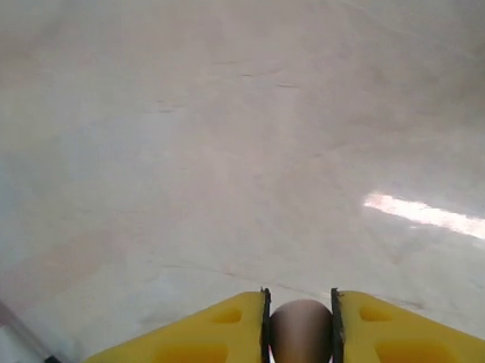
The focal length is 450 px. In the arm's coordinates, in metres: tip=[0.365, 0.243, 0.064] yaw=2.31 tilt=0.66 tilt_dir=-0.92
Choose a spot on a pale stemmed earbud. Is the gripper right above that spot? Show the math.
Pale stemmed earbud: at (300, 346)
Going straight down, the gripper lands at: (413, 205)
Offset right in the picture: about 0.007 m (as if seen from straight overhead; perspective puts the point's pixel left of the landing spot)
Offset up in the picture: about 0.003 m
Picture right, in the arm's axes = (cos(yaw), sin(yaw)) = (cos(2.31), sin(2.31)) = (-0.674, 0.739)
Picture up, in the arm's axes = (-sin(yaw), cos(yaw)) = (-0.739, -0.674)
Move = offset right * picture right + offset up * picture up = 0.007 * (-0.674, 0.739) + 0.003 * (-0.739, -0.674) = (-0.007, 0.003) m
New position = tip + move = (0.365, 0.243) + (-0.007, 0.003) = (0.358, 0.246) m
Length of the move = sqrt((-0.007)^2 + 0.003^2) = 0.008 m
Lined up (within 0.02 m)? 0.008 < 0.02, so yes
